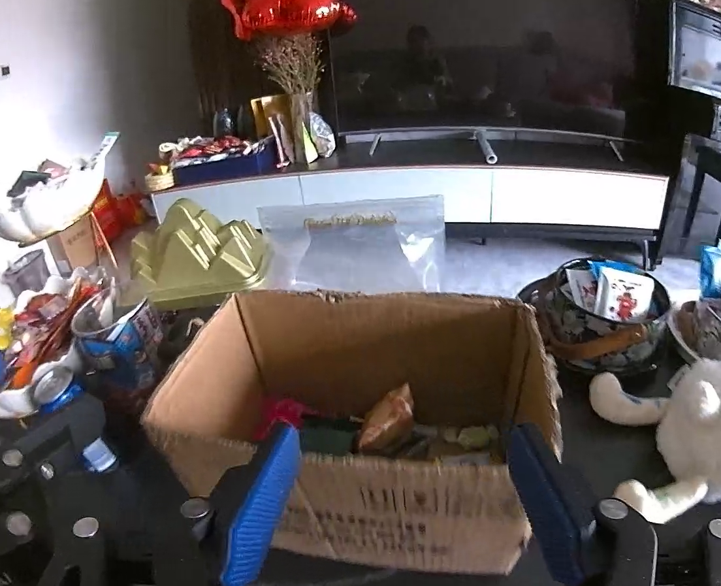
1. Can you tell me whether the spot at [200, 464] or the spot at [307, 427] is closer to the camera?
The closer one is the spot at [200, 464].
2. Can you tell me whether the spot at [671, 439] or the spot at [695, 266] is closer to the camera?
The closer one is the spot at [671, 439].
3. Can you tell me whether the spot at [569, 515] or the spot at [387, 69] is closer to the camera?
The closer one is the spot at [569, 515].
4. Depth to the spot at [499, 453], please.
Maybe 312mm.
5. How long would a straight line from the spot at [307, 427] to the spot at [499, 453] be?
Approximately 167mm.
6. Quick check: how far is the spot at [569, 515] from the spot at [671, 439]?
Estimated: 315mm.
